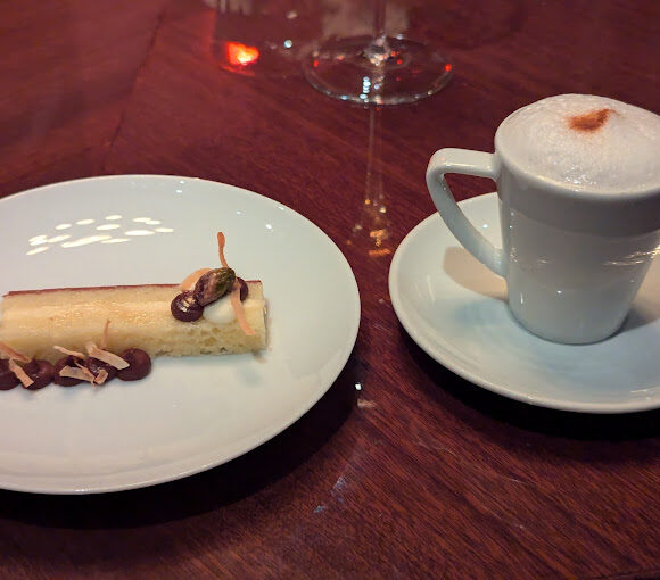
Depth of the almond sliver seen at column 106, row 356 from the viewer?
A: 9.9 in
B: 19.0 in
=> B: 19.0 in
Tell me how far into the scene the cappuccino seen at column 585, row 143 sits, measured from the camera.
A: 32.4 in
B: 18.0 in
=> B: 18.0 in
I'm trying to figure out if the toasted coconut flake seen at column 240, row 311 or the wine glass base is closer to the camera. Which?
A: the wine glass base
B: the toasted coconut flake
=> B: the toasted coconut flake
